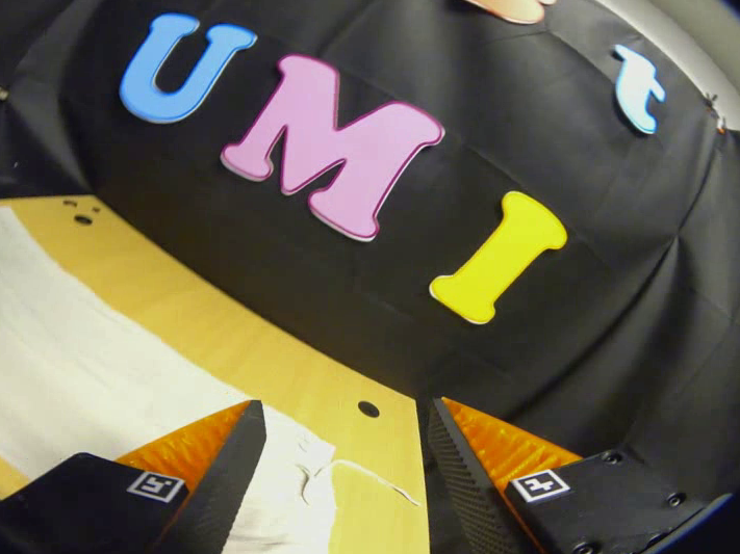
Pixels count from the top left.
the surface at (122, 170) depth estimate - 612 millimeters
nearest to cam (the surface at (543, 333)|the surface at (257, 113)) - the surface at (257, 113)
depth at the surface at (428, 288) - 669 millimeters
